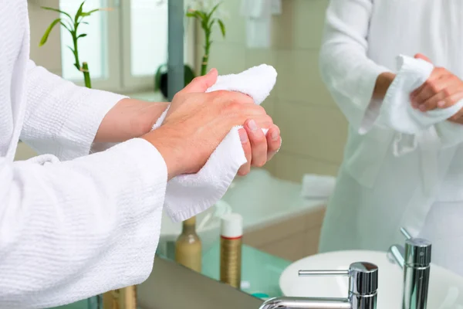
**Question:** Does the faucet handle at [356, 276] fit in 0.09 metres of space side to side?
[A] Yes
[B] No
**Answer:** A

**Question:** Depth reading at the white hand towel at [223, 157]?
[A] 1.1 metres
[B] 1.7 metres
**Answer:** A

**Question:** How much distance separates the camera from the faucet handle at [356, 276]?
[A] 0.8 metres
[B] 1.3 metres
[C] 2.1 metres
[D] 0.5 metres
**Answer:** B

